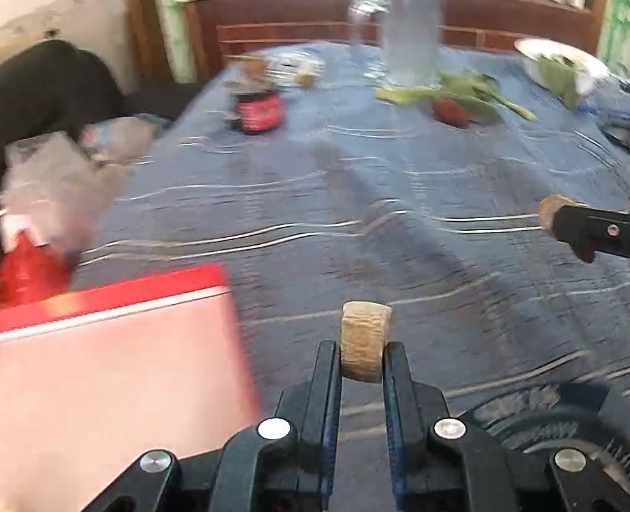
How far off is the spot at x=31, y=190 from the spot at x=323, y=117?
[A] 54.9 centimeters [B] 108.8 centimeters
A
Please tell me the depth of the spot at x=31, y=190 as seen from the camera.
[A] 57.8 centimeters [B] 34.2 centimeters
A
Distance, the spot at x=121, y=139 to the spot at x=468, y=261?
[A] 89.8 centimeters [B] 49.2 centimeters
A
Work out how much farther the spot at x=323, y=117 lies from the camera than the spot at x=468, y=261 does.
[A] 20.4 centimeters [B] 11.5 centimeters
A
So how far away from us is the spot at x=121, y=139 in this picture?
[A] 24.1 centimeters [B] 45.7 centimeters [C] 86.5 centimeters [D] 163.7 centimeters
C
